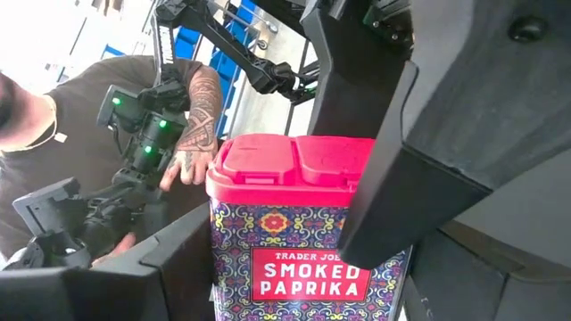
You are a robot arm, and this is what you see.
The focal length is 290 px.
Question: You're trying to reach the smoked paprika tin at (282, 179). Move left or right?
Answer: left

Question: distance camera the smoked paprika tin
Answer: 0.082 m

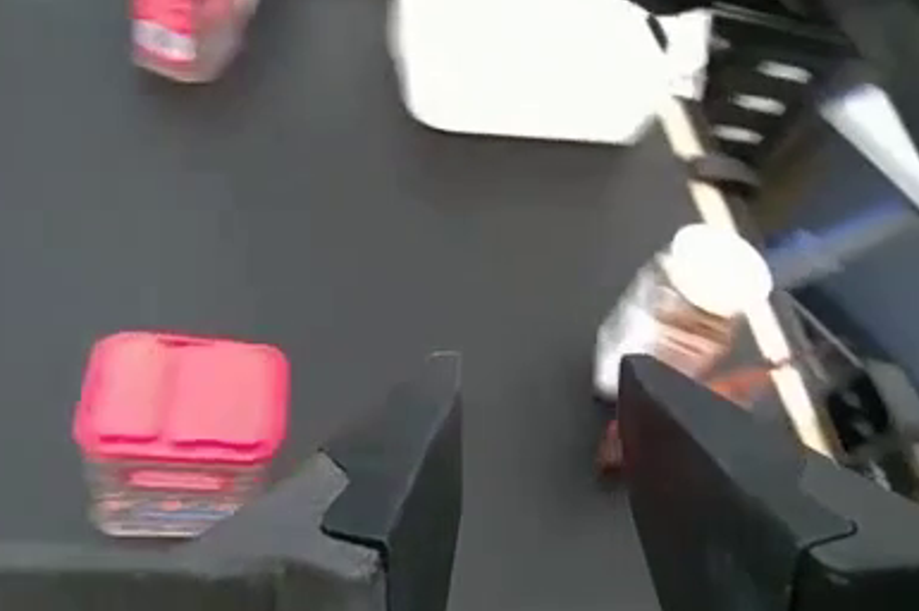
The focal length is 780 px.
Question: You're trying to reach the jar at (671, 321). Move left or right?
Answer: right

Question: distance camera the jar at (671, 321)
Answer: 0.369 m

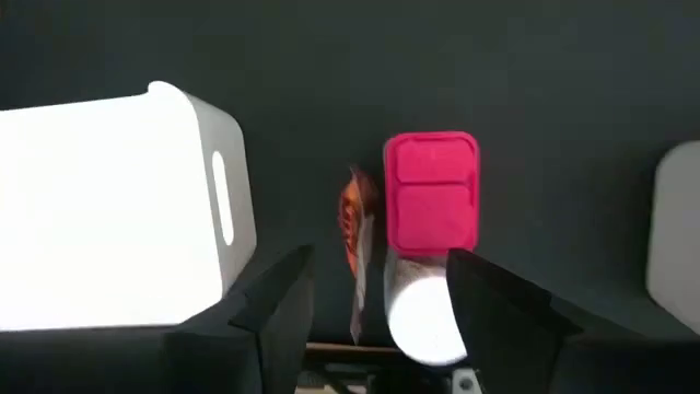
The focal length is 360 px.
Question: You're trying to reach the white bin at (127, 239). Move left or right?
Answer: left

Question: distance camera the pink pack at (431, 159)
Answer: 0.182 m

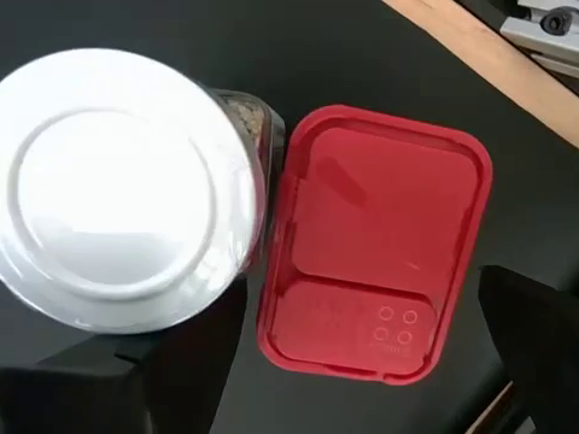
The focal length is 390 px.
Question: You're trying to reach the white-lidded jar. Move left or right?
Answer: left

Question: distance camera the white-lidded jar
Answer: 0.061 m

